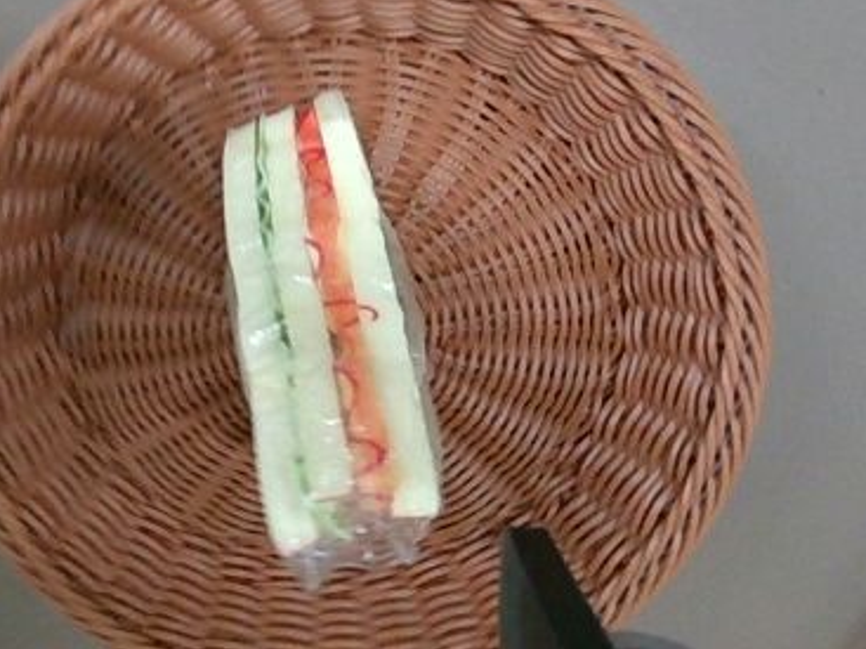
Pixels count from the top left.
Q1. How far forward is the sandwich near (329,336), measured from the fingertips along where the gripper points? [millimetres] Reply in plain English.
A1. Along the gripper's pointing direction, the sandwich near (329,336) lies ahead of the fingertips by 109 millimeters.

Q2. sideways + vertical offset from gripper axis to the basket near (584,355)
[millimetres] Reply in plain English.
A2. In the end effector's frame, pointing the fingers straight at the basket near (584,355) calls for a shift of 121 millimeters to the right and 21 millimeters down.

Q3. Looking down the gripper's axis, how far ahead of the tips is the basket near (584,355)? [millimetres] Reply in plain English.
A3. To be level with the basket near (584,355), the gripper must still advance 190 millimeters.

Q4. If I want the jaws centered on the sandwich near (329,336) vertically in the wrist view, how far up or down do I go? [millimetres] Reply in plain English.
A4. On the wrist cam picture, the sandwich near (329,336) is away from where the fingers aim, vertically, by 9 millimeters up.

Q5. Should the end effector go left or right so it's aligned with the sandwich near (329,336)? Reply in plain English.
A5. The lateral correction needed for the sandwich near (329,336) is to the right.

